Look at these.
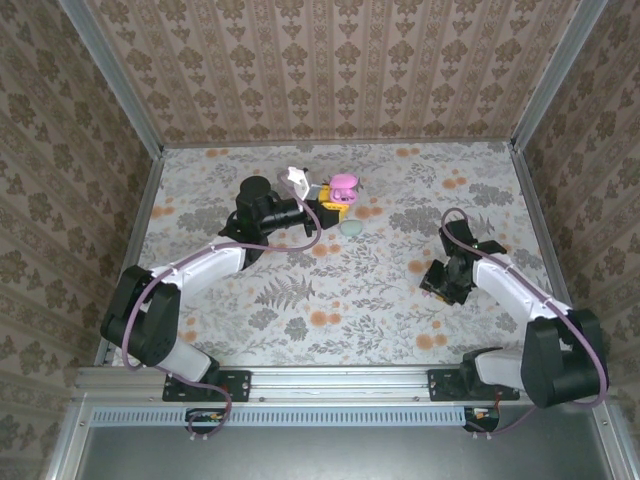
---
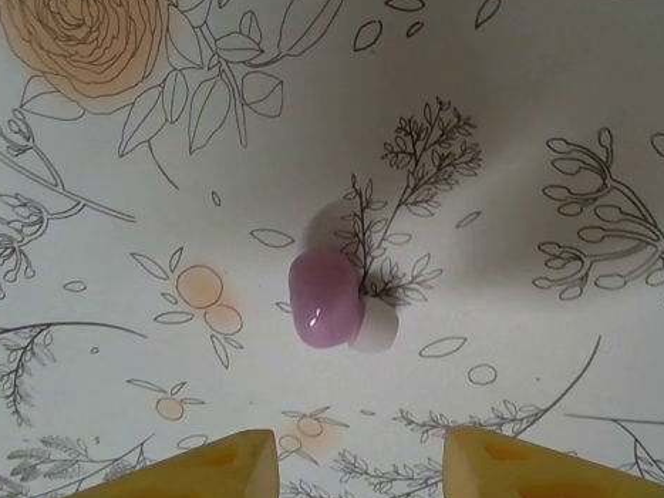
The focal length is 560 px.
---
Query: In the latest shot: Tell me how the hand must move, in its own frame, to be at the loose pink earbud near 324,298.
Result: left 0.7cm, up 1.5cm, forward 2.6cm
